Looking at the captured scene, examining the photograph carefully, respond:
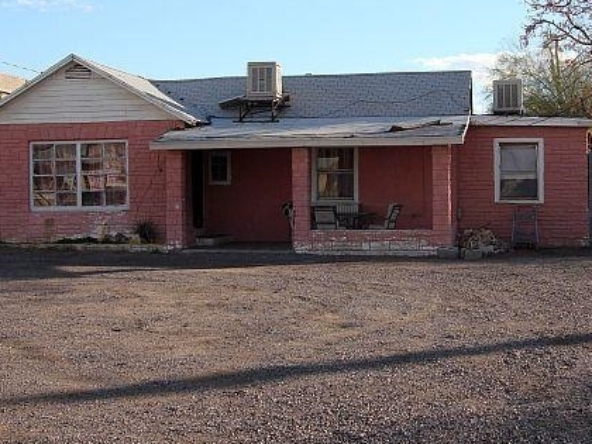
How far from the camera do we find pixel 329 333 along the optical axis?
10020 mm

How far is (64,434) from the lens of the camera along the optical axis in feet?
20.2

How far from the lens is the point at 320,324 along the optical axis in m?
10.6

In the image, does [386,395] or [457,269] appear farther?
[457,269]

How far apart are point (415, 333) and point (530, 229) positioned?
10681mm

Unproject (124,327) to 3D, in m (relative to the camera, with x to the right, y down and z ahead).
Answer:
(-1.95, 1.20, 10.51)

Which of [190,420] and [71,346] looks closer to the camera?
[190,420]

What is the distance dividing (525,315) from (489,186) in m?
9.30

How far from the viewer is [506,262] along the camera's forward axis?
55.5ft

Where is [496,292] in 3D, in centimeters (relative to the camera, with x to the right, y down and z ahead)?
(285, 100, 1297)

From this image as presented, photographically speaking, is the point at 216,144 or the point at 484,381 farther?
the point at 216,144

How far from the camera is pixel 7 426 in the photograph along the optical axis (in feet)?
21.0

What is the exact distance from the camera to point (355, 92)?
22.9 meters

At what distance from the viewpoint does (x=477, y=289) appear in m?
13.3

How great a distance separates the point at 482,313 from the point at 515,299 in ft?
4.34

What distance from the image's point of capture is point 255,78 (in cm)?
2204

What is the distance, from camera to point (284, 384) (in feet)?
24.9

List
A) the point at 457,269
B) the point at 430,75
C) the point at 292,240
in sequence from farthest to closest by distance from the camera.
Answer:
1. the point at 430,75
2. the point at 292,240
3. the point at 457,269

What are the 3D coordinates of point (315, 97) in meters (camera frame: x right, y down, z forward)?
(0.48, -3.10, 22.78)

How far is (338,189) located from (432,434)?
15.1 meters

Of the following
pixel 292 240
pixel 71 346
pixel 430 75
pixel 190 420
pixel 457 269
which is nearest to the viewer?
pixel 190 420

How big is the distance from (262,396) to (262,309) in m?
4.64

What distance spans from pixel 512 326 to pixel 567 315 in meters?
1.09
